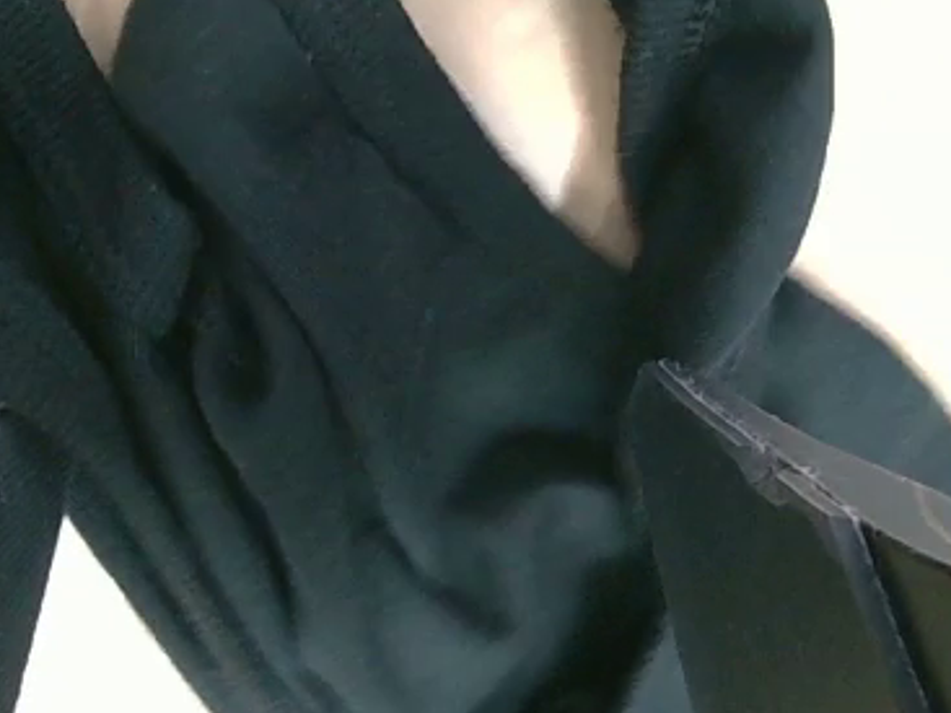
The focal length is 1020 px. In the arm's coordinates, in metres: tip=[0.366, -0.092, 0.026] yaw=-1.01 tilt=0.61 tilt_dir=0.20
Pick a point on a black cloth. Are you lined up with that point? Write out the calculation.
Black cloth: pixel (317, 366)
Where the gripper would land if lowered straight down: (354, 372)
Offset right in the image ≈ -0.005 m
Offset up in the image ≈ 0.001 m
Image right, in the arm's axes = (cos(yaw), sin(yaw)) = (cos(-1.01), sin(-1.01)) = (0.532, -0.847)
Image up, in the arm's axes = (-sin(yaw), cos(yaw)) = (0.847, 0.532)
Move = offset right × image right + offset up × image up = -0.005 × (0.532, -0.847) + 0.001 × (0.847, 0.532) = (-0.002, 0.005) m
Goal = tip + move = (0.366, -0.092) + (-0.002, 0.005) = (0.364, -0.087) m
Distance to move = √((-0.002)² + 0.005²) = 0.005 m
Lined up (within 0.02 m)? 0.005 < 0.02, so yes
